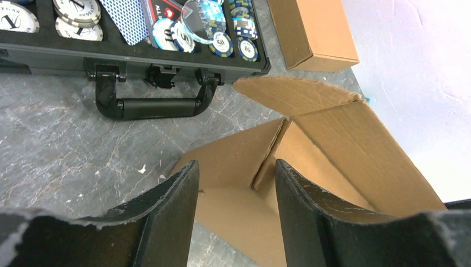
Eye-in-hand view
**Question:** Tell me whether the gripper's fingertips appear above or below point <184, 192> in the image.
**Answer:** Above

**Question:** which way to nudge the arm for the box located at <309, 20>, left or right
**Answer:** right

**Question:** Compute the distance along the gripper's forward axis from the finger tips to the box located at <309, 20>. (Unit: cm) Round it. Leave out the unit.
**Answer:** 38

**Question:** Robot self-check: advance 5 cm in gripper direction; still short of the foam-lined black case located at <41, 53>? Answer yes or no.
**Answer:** Yes

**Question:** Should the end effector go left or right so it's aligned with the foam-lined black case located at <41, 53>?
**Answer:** left

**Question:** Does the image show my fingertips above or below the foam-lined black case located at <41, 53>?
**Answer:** Below

